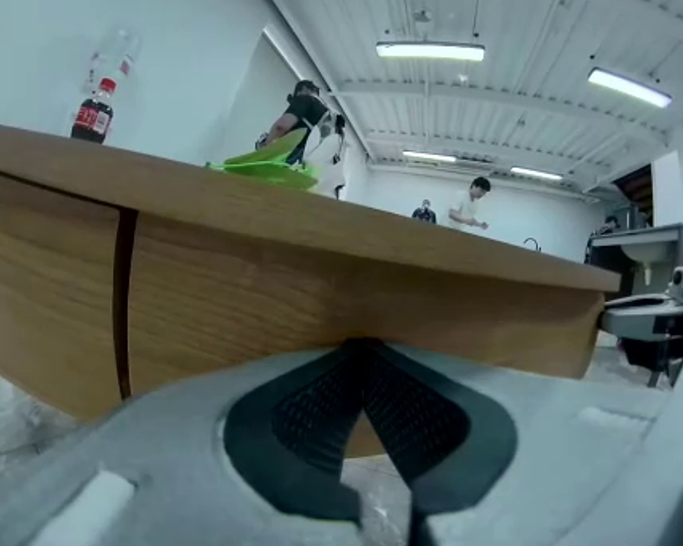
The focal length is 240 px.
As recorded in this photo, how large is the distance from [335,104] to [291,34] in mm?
1612

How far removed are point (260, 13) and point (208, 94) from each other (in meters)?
1.17

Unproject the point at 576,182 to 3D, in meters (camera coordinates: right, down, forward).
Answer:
(5.515, -1.855, 3.863)

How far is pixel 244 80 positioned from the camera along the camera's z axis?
75.22 inches

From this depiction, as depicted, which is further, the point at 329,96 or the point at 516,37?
the point at 329,96

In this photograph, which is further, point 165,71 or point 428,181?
point 428,181

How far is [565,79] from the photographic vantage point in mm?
1613

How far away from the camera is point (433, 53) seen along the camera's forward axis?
1752 mm

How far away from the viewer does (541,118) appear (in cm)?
258.3

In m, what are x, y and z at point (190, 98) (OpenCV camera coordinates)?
(-1.253, -1.317, 1.450)

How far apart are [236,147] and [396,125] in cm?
351.7

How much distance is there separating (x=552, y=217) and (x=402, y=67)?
465.9cm

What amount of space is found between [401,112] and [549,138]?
2879mm

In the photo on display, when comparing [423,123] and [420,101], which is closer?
[420,101]

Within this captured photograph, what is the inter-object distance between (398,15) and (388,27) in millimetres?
240

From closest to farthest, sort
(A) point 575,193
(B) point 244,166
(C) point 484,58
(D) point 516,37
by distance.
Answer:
1. (B) point 244,166
2. (D) point 516,37
3. (C) point 484,58
4. (A) point 575,193

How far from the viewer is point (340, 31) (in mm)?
2028

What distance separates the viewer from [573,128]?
2442mm

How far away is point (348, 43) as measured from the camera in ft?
7.34

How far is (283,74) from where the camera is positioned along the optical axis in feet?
7.77

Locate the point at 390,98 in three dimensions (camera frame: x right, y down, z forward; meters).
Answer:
(0.791, -2.937, 3.332)

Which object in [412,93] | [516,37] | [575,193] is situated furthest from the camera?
[575,193]

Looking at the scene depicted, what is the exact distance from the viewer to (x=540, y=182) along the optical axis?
419.5 centimetres
